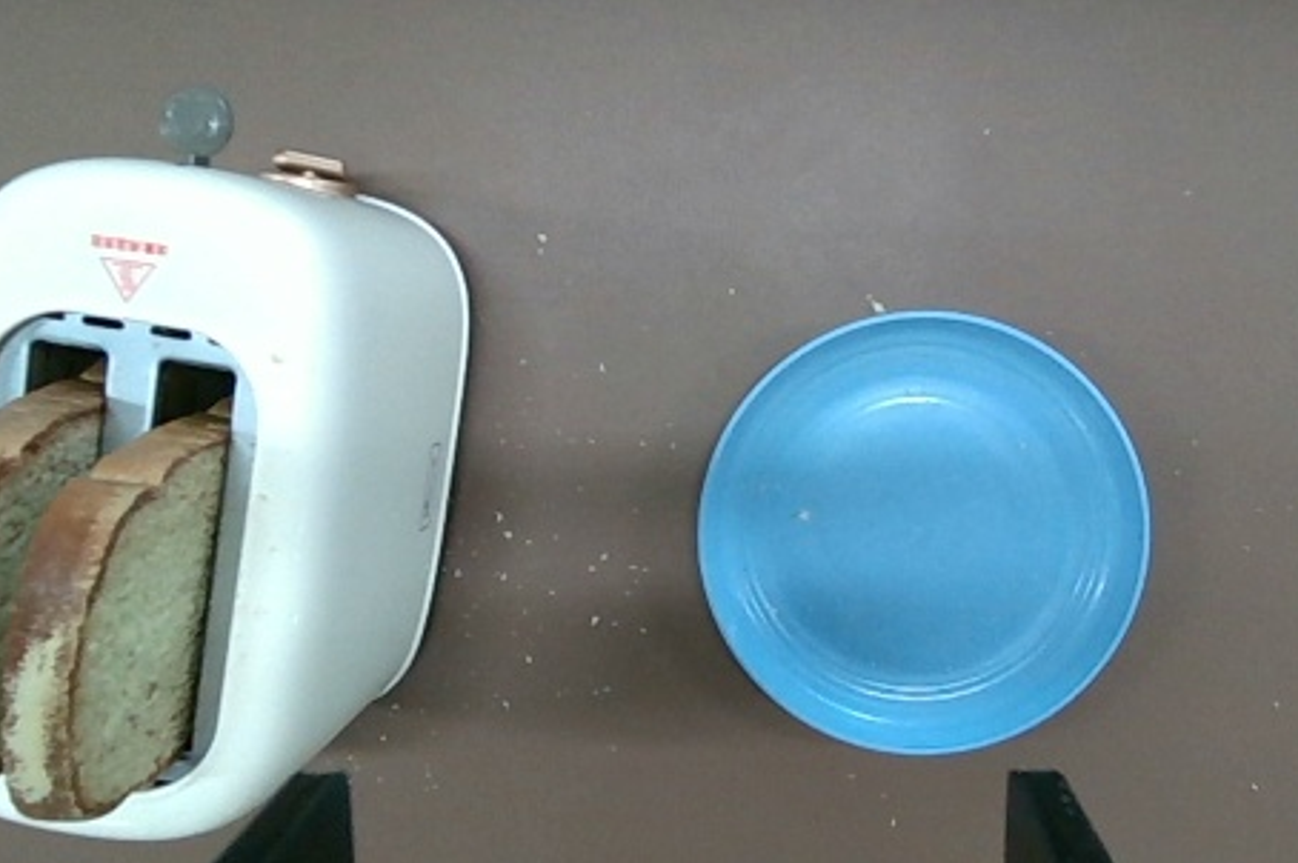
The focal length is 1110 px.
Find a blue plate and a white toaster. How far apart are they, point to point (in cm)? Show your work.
Blue plate: at (922, 532), depth ≈ 50.6 cm
White toaster: at (333, 450), depth ≈ 36.0 cm
Difference across the image ≈ 21.9 cm
Depth difference = 50.6 - 36.0 = 14.6 cm
Distance = sqrt(difference across the image^2 + depth difference^2) = sqrt(21.9^2 + 14.6^2) = 26.3 cm
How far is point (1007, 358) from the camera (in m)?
0.49
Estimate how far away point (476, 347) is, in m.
0.51
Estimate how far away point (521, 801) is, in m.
0.52
